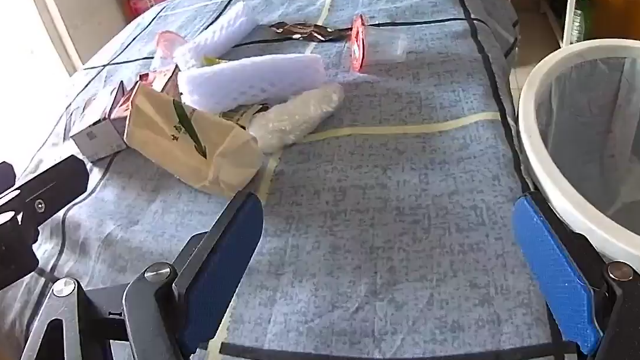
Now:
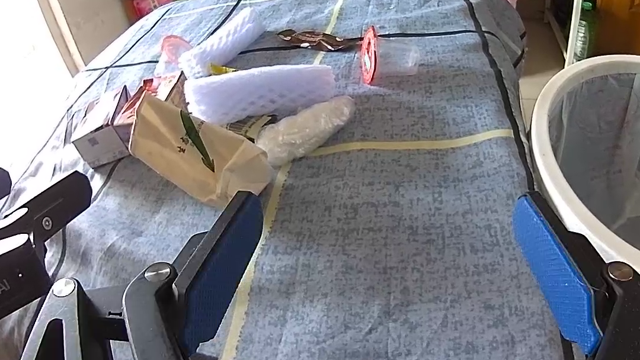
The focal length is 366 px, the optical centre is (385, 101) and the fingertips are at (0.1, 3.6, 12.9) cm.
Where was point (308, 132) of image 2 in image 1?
[298, 119]
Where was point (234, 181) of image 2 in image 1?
[225, 166]
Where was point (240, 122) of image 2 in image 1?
[232, 111]
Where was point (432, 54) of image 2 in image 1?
[420, 42]
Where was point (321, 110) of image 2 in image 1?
[310, 97]
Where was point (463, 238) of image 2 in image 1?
[449, 218]
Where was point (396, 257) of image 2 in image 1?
[382, 237]
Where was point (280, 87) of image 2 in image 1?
[270, 77]
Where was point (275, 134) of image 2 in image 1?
[265, 121]
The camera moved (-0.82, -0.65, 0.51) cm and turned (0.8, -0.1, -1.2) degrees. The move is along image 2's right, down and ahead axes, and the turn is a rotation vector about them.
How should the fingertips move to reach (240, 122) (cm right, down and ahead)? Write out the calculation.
Same point in image 1: (232, 111)
Lens distortion: small
With the camera's turn undone = (232, 111) rotated by (-0.8, 0.1, 1.2) degrees = (232, 113)
Disparity in y = 113 − 122 = -9 px, too small to triangulate
Depth ≈ 24.7 cm
Right of the camera ≈ -10.4 cm
Down from the camera ≈ 1.5 cm
From the fingertips = (right, down, depth) − fingertips = (-10.4, 1.5, 24.7) − (0.1, 3.6, 12.9) = (-10.5, -2.1, 11.8) cm
Would closing now pinch that exact spot? no
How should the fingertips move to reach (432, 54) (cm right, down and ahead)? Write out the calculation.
Same point in image 1: (420, 42)
Lens distortion: small
With the camera's turn undone = (420, 42) rotated by (-0.8, 0.1, 1.2) degrees = (422, 48)
Disparity in x = 422 − 432 = -10 px
Pixels from centre = 422 − 385 = 37 px
Depth = (focal length × move right − pixels from centre × move ahead) / disparity = (366 × (-0.82) − 37 × 0.51) / (-10) = (-300.12 − 18.87) / (-10) = -318.99 / (-10) = 31.9 cm
Right of the camera = (x − centre x) × depth / focal length = (432 − 385) × 31.9 / 366 = 4.1 cm
Down from the camera = (y − centre y) × depth / focal length = (54 − 101) × 31.9 / 366 = -4.1 cm
From the fingertips = (right, down, depth) − fingertips = (4.1, -4.1, 31.9) − (0.1, 3.6, 12.9) = (4.0, -7.7, 19.0) cm
Would closing now pinch that exact spot? no
